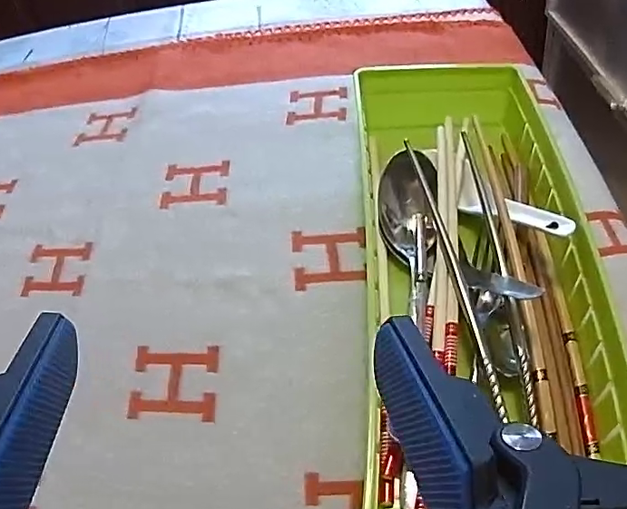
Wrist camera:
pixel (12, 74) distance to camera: 0.517 m.
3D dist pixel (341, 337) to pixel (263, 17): 0.384 m.
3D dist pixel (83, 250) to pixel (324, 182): 0.166 m.
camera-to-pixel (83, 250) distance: 0.344 m.
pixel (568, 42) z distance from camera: 0.871 m.
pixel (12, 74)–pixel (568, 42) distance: 0.883 m.
